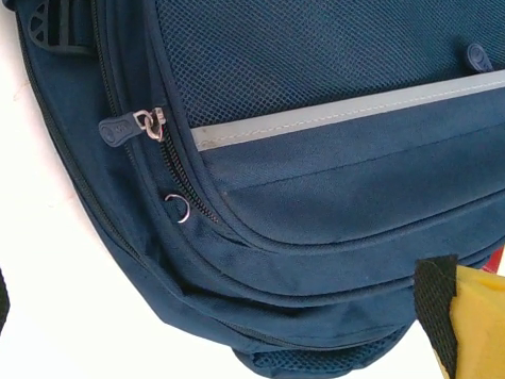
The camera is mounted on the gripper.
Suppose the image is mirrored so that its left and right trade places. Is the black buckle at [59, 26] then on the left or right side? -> right
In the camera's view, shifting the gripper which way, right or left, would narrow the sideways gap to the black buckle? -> left
